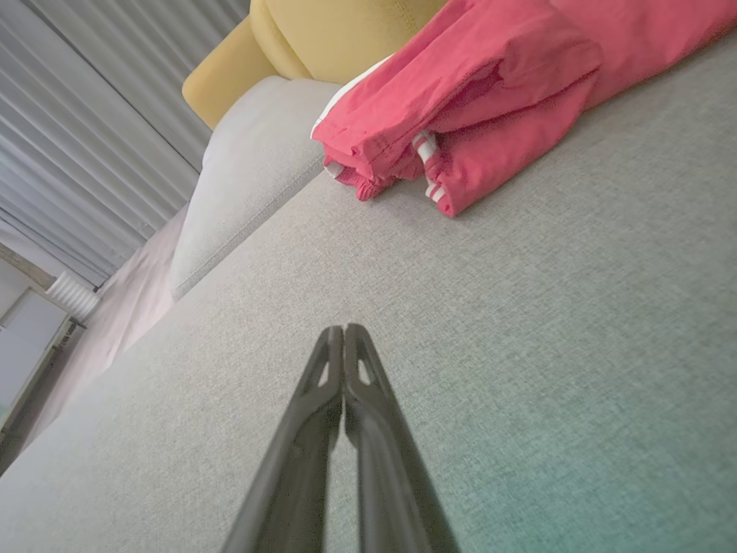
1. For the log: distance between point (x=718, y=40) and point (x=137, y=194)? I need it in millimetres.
Somewhere around 4184 millimetres.
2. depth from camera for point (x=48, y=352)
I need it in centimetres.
Estimated at 242.3 centimetres.
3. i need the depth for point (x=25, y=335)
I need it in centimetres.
234.7 centimetres or so.
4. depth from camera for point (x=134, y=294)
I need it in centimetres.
253.1 centimetres from the camera.
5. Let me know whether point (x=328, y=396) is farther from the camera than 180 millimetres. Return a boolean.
False
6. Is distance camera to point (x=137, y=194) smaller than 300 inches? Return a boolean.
True
